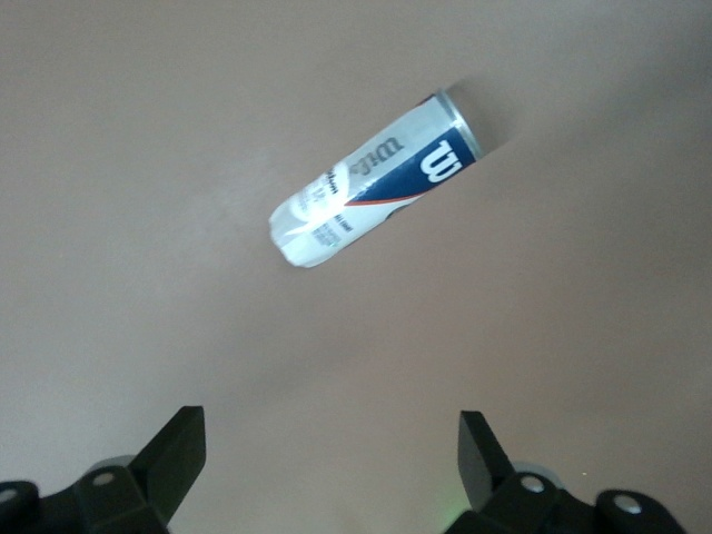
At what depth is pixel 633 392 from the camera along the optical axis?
0.505m

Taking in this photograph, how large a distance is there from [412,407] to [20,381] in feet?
1.907

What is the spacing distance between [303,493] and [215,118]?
1.734 ft

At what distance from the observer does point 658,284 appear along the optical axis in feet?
1.505

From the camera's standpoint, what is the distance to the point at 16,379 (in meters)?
0.640

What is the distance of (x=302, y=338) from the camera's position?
0.545 meters

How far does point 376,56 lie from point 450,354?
34.1cm

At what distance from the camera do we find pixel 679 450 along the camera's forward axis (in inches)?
20.59

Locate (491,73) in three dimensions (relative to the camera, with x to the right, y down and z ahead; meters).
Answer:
(0.127, -0.192, 0.415)

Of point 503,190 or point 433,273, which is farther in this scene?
point 433,273

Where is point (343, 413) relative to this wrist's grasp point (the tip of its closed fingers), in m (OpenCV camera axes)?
(-0.011, 0.127, 0.411)

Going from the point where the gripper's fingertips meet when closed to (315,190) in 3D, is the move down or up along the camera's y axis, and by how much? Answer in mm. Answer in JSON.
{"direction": "up", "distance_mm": 140}

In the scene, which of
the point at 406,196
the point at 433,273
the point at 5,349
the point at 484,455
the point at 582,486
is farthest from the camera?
the point at 5,349

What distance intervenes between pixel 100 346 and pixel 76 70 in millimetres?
352

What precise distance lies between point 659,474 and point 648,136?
0.418 meters

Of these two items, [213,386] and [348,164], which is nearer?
[348,164]

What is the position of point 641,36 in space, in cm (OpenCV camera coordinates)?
(25.5, -21.3, 38.7)

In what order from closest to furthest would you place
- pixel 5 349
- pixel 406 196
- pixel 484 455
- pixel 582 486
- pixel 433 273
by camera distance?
pixel 484 455
pixel 406 196
pixel 433 273
pixel 582 486
pixel 5 349

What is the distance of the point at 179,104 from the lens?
0.467m

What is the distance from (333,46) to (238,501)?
64.5 cm

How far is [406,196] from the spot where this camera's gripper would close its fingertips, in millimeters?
277

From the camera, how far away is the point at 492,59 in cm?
41.0

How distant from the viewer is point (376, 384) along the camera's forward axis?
0.553 metres

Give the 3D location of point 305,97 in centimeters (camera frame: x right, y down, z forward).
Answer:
(-5.6, -18.1, 44.6)

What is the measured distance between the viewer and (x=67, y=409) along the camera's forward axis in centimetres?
64.6

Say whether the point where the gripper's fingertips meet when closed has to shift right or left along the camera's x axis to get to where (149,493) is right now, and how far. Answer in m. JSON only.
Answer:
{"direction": "left", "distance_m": 0.046}

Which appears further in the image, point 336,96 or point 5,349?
point 5,349
